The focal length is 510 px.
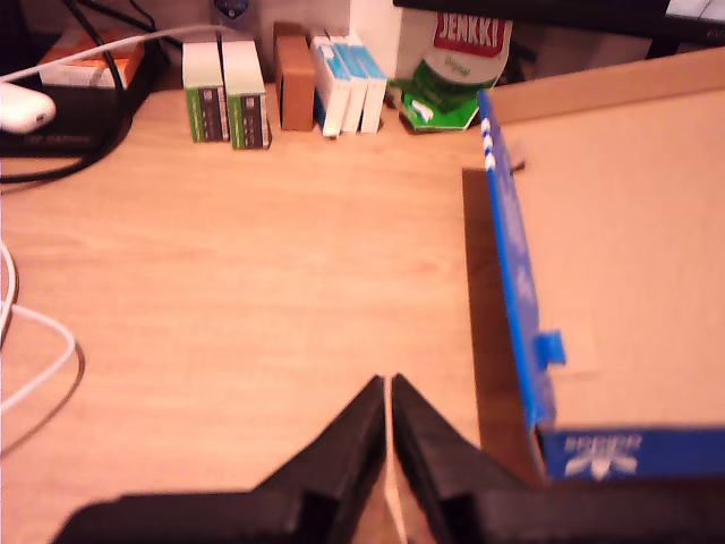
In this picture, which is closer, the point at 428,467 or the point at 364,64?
the point at 428,467

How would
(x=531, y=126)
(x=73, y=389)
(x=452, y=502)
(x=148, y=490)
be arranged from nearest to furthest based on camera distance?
(x=452, y=502) → (x=148, y=490) → (x=73, y=389) → (x=531, y=126)

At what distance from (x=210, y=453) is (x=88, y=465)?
0.165 ft

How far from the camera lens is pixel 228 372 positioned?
0.876 ft

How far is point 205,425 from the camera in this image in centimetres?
24.2

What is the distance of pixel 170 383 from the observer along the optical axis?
25.9 centimetres

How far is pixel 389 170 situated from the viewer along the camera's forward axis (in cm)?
44.6

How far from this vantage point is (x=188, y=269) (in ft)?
1.06

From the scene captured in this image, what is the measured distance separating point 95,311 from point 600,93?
35.1 cm

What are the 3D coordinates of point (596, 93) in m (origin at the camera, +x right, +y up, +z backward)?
(0.152, 0.130, -0.354)

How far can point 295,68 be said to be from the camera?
18.02 inches

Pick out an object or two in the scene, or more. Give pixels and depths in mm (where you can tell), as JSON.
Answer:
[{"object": "white cable", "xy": [71, 341]}, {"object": "green packet", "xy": [453, 81], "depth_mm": 545}]

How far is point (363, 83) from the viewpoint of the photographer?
46.2cm

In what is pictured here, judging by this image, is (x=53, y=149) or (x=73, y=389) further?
(x=53, y=149)

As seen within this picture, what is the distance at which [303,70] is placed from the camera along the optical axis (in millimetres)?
455

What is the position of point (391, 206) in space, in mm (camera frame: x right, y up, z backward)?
(12, 60, -402)

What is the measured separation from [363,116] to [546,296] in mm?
303

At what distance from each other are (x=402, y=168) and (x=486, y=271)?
0.479 feet
